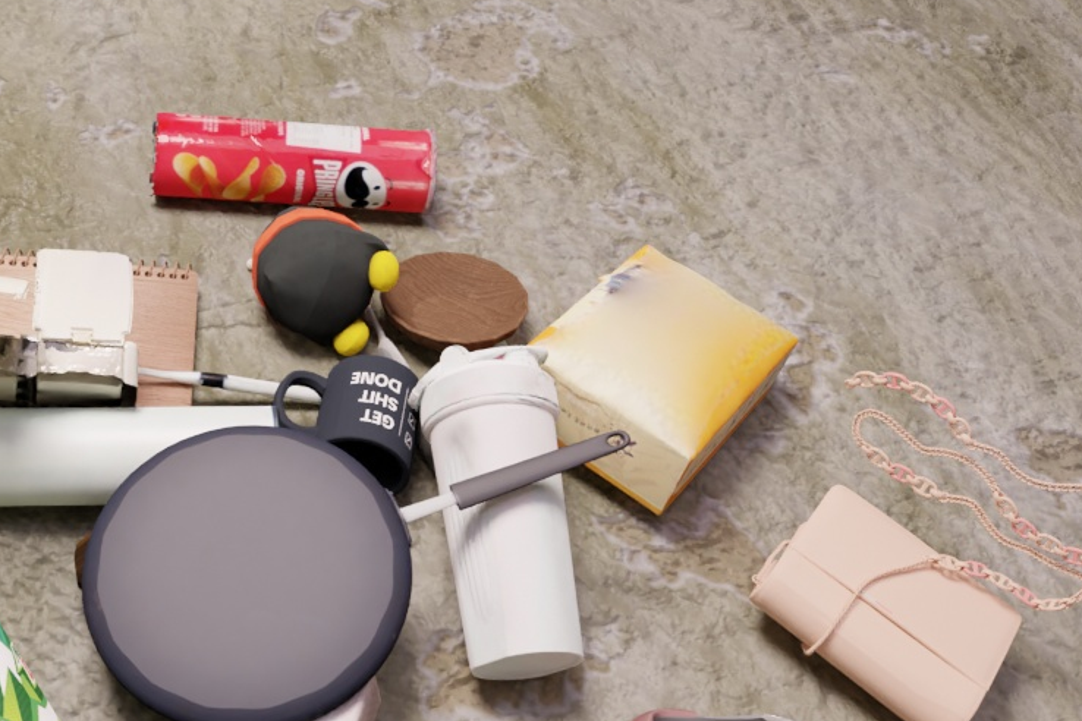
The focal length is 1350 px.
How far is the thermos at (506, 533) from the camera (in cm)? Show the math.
Edges: (458, 346), (530, 679)
True span parallel to the image plane ~ 22.6 cm
Apparent span = sqrt((530 - 458)**2 + (679 - 346)**2) = 341 px
Depth = focal length * true span / apparent span = 1350 * 22.6 / 341 = 89.5 cm
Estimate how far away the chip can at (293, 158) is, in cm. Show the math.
Edges: (154, 155), (434, 173)
True span parallel to the image plane ~ 23.2 cm
Apparent span = sqrt((434 - 154)**2 + (173 - 155)**2) = 281 px
Depth = focal length * true span / apparent span = 1350 * 23.2 / 281 = 111.5 cm
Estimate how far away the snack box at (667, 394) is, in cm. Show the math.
Edges: (733, 297), (588, 467)
True span parallel to the image plane ~ 16.8 cm
Apparent span = sqrt((733 - 588)**2 + (467 - 297)**2) = 223 px
Depth = focal length * true span / apparent span = 1350 * 16.8 / 223 = 101.7 cm
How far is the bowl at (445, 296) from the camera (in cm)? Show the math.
Edges: (380, 302), (528, 302)
True span parallel to the image plane ~ 11.6 cm
Apparent span = 528 - 380 = 148 px
Depth = focal length * true span / apparent span = 1350 * 11.6 / 148 = 105.8 cm
